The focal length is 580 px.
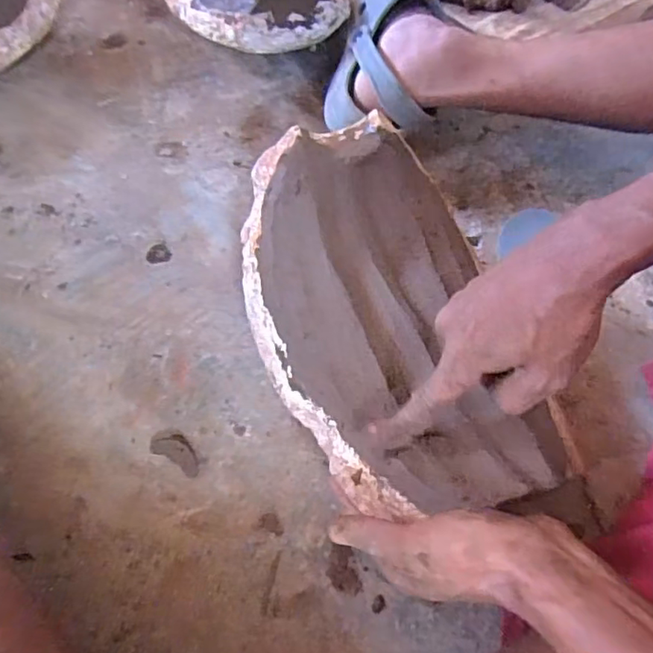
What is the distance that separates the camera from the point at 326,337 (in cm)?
42.6

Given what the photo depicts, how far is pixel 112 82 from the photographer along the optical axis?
26.39 inches

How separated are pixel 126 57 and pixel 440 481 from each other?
0.620 metres

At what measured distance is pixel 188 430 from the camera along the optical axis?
46.7cm

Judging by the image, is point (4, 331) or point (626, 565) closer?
point (626, 565)

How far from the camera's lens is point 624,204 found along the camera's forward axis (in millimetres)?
327

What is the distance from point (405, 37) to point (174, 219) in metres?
0.296

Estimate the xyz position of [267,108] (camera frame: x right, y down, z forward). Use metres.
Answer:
(-0.068, -0.251, 0.666)

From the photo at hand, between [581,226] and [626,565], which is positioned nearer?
[581,226]

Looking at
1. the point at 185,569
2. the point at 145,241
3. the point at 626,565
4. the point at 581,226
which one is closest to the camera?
the point at 581,226

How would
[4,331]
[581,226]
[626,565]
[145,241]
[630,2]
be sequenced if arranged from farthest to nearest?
[630,2], [145,241], [4,331], [626,565], [581,226]

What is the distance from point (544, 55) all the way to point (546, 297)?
0.320 m

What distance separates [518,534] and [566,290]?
13.8cm

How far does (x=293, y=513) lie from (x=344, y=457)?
7.6 centimetres

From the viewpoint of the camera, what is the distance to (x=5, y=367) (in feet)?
1.609

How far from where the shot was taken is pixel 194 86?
0.675 m

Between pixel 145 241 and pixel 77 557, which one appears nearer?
pixel 77 557

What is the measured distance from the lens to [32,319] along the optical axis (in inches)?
20.28

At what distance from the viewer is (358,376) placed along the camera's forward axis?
0.410 metres

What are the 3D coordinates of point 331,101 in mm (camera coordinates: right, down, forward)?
(5, -235, 603)

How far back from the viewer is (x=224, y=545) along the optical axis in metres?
0.425

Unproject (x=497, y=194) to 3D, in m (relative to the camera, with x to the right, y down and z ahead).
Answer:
(0.182, -0.140, 0.616)

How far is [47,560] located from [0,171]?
0.402 metres
